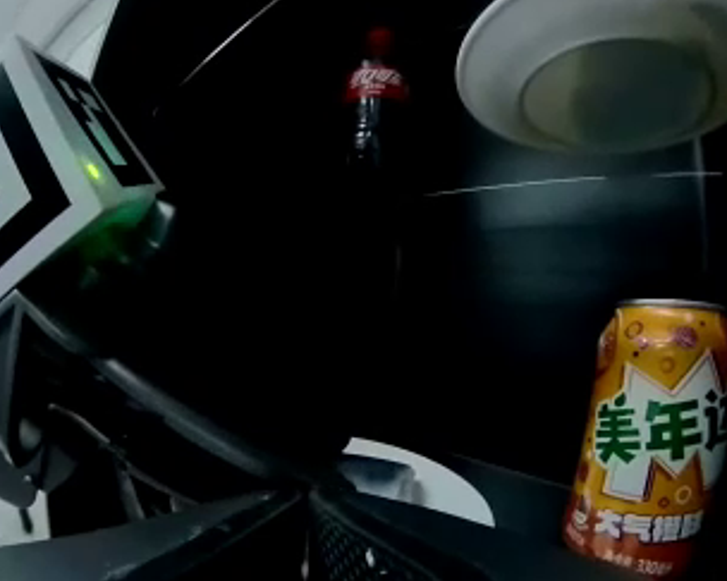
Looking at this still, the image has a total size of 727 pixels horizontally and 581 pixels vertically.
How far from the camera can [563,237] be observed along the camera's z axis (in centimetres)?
29.2

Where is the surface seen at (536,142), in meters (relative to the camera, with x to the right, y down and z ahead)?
(0.108, -0.091, 0.211)

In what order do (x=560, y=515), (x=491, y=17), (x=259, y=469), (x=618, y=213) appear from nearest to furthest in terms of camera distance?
(x=259, y=469), (x=491, y=17), (x=560, y=515), (x=618, y=213)

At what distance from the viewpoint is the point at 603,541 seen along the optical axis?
11.8 cm

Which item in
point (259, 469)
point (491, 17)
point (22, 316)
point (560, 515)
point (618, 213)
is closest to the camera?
point (22, 316)

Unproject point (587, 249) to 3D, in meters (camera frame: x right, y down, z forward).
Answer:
(0.183, -0.035, 0.280)

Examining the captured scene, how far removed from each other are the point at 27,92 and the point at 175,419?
0.099 meters

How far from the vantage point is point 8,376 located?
66 mm

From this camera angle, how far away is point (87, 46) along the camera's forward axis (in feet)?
4.462

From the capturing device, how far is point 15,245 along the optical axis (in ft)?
0.210

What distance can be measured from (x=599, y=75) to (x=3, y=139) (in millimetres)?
214

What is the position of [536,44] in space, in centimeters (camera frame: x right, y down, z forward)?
(7.3, -10.1, 13.1)

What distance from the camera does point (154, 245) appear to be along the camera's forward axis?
12.5cm

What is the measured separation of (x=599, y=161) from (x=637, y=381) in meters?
0.226

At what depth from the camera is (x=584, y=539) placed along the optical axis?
12.7 cm

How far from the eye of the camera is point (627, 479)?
11.9cm

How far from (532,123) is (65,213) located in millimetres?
215

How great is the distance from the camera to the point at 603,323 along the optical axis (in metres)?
0.265

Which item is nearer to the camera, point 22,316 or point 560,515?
point 22,316

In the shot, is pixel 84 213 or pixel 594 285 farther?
pixel 594 285

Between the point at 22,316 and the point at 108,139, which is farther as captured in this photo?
the point at 108,139

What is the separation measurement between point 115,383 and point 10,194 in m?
0.058

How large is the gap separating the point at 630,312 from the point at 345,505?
0.450 ft
